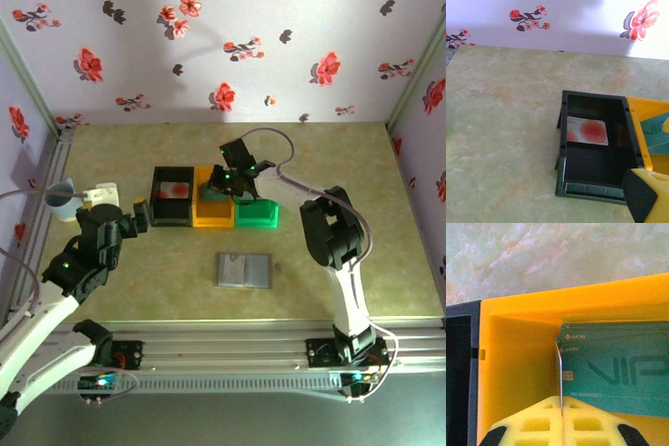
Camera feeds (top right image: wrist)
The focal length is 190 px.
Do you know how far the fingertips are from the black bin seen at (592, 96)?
Approximately 29.1cm
